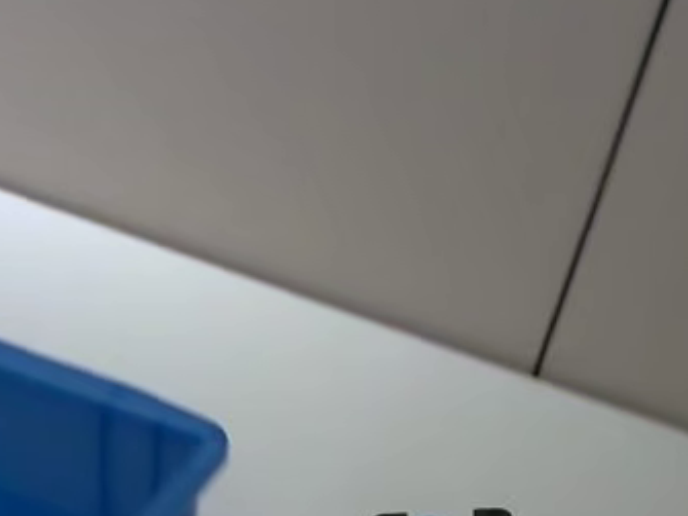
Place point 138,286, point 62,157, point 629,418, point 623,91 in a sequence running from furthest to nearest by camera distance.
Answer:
point 62,157, point 138,286, point 629,418, point 623,91

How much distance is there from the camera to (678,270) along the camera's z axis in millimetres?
452

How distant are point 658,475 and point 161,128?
378 mm

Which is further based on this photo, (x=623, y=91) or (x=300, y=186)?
(x=300, y=186)

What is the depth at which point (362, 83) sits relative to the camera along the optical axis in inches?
19.05

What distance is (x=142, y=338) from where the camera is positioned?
47.7cm

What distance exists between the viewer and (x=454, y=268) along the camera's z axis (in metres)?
0.507

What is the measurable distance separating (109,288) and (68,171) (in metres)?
0.118

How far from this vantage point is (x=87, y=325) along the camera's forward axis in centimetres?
47.9

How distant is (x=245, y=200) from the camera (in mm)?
545

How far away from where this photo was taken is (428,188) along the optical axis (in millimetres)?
493

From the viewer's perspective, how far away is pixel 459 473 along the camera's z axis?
41.6 cm

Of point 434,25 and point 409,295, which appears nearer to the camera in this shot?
point 434,25

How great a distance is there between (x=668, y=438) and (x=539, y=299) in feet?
0.383

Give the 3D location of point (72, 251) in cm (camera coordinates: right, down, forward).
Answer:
(-17.5, -0.3, 54.6)

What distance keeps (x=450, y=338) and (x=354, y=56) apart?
0.611ft

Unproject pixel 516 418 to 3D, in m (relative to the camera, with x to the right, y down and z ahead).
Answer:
(0.102, 0.095, 0.467)

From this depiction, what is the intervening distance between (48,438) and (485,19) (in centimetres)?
30.2

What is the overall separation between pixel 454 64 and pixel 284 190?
0.139m

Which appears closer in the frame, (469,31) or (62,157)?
(469,31)

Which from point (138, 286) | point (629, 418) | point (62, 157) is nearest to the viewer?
point (629, 418)

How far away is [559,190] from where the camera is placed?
462 mm

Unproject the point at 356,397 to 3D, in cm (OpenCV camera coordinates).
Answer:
(0.8, 8.0, 46.0)
